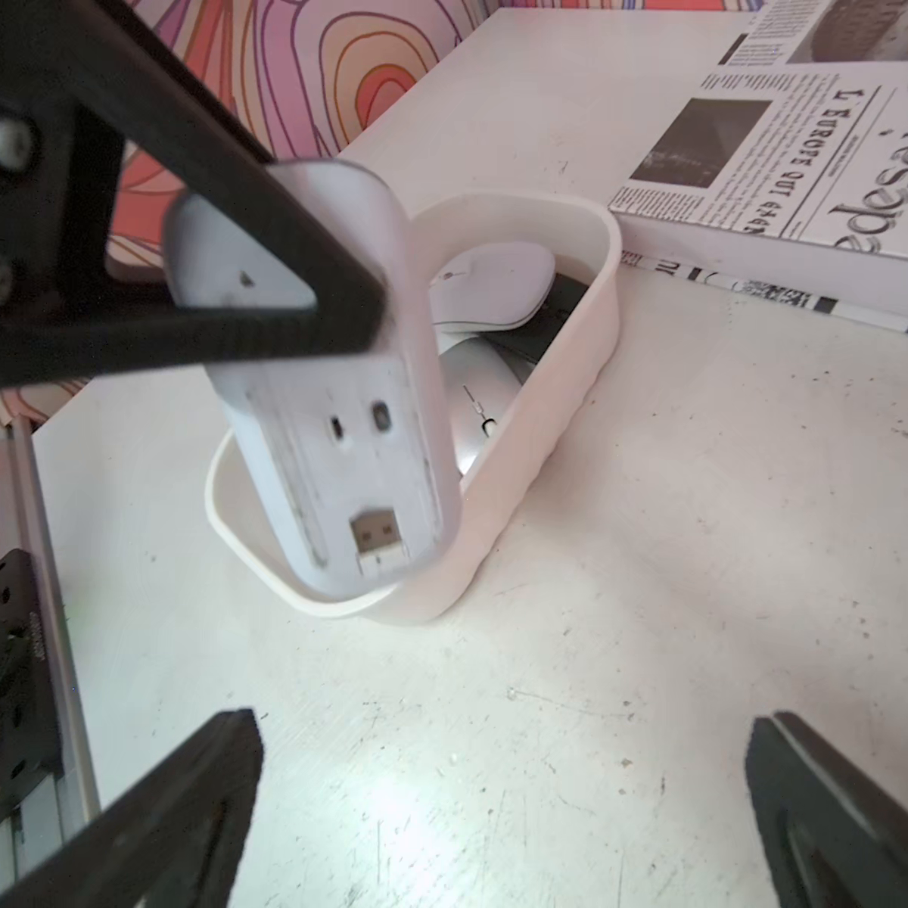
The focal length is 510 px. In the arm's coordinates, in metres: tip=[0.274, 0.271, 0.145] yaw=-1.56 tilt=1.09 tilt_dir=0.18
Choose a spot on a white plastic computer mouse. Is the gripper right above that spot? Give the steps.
White plastic computer mouse: at (489, 288)
Going straight down, the gripper lands at: (621, 789)
Error right in the image ≈ -0.046 m
Error up in the image ≈ 0.242 m
Image right, in the arm's axes = (cos(yaw), sin(yaw)) = (cos(-1.56), sin(-1.56)) = (0.011, -1.000)
Image up, in the arm's axes = (-sin(yaw), cos(yaw)) = (1.000, 0.011)
Move = error right × image right + error up × image up = -0.046 × (0.011, -1.000) + 0.242 × (1.000, 0.011) = (0.241, 0.049) m
Goal = tip + move = (0.274, 0.271) + (0.241, 0.049) = (0.515, 0.320) m
Length of the move = √(0.241² + 0.049²) = 0.246 m
Lined up (within 0.02 m)? 0.246 ≥ 0.02, so no
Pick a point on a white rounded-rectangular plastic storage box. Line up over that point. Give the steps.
White rounded-rectangular plastic storage box: at (561, 222)
Going straight down, the gripper lands at: (621, 789)
Error right in the image ≈ 0.001 m
Error up in the image ≈ 0.280 m
Image right, in the arm's axes = (cos(yaw), sin(yaw)) = (cos(-1.56), sin(-1.56)) = (0.011, -1.000)
Image up, in the arm's axes = (-sin(yaw), cos(yaw)) = (1.000, 0.011)
Move = error right × image right + error up × image up = 0.001 × (0.011, -1.000) + 0.280 × (1.000, 0.011) = (0.280, 0.002) m
Goal = tip + move = (0.274, 0.271) + (0.280, 0.002) = (0.554, 0.273) m
Length of the move = √(0.280² + 0.002²) = 0.280 m
Lined up before the move (within 0.02 m)? 0.280 ≥ 0.02, so no
